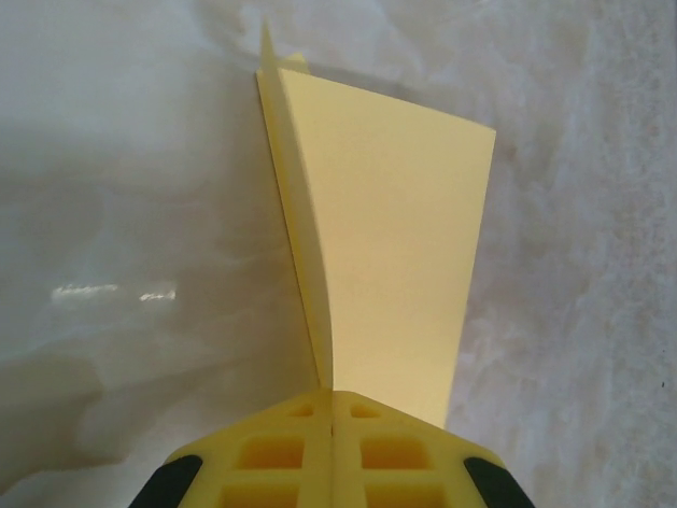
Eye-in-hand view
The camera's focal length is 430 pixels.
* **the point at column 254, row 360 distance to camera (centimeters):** 11
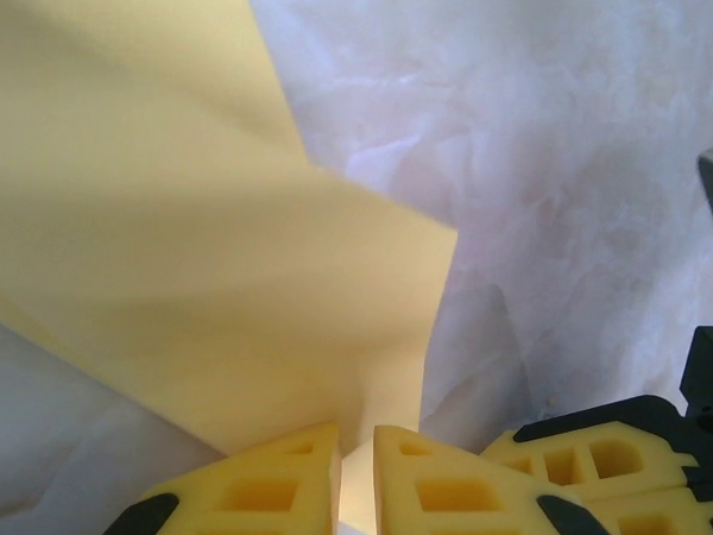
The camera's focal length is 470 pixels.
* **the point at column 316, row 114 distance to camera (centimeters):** 9
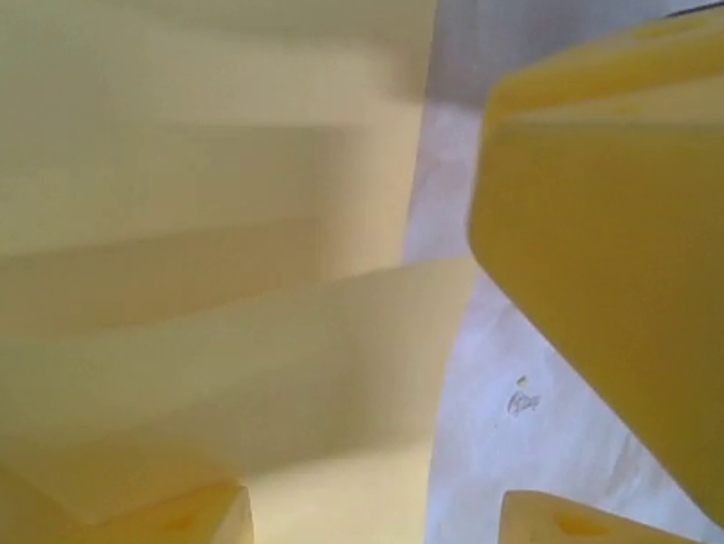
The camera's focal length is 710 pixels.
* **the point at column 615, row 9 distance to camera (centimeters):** 15
